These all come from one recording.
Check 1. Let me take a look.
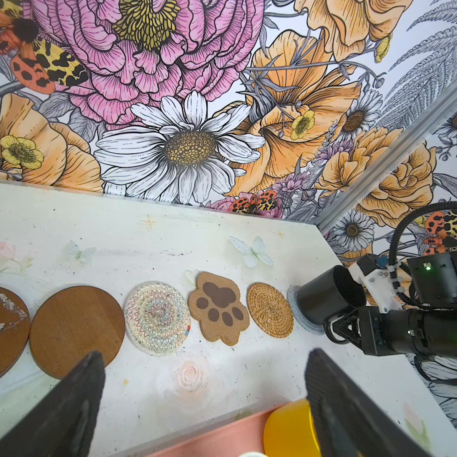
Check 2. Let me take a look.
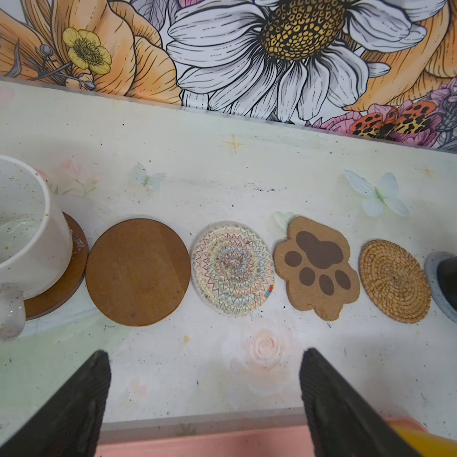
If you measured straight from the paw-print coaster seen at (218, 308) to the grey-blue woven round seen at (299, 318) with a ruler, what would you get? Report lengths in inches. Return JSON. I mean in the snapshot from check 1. {"estimate_in": 7.5}
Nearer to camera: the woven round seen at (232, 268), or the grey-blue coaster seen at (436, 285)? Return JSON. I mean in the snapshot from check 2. {"estimate": "woven round"}
